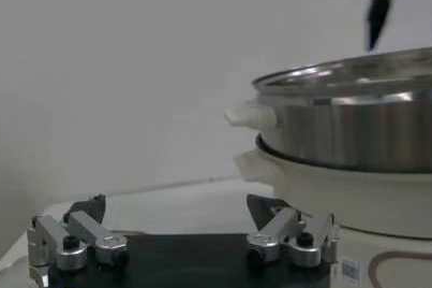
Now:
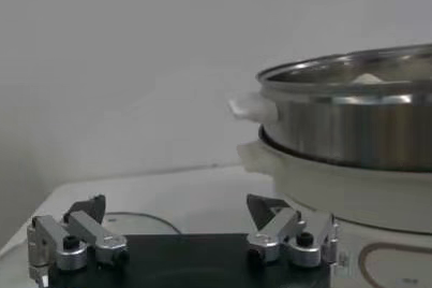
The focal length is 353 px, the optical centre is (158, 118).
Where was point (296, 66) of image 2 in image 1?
[293, 73]
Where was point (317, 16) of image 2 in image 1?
[308, 25]
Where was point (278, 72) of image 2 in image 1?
[274, 80]
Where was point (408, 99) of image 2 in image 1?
[409, 97]
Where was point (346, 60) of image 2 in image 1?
[344, 66]
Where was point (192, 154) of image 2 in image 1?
[186, 167]
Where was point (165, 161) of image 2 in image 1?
[159, 176]
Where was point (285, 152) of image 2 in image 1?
[285, 158]
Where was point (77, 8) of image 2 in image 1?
[66, 22]
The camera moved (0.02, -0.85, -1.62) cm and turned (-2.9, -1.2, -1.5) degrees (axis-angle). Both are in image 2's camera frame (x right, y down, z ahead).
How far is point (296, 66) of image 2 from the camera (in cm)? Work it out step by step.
Same point in image 1: (293, 73)
Lens distortion: small
Without the rotation = (293, 73) rotated by (2.9, 1.2, 1.5) degrees = (304, 58)
Disparity in x = 304 − 296 = 8 px, too small to triangulate
Depth by eye ≈ 48.8 cm
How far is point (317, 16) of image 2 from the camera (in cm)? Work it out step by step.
Same point in image 1: (308, 25)
Lens distortion: small
Without the rotation = (308, 25) rotated by (2.9, 1.2, 1.5) degrees = (322, 9)
Disparity in y = 9 − 16 = -7 px, too small to triangulate
Depth by eye ≈ 67.0 cm
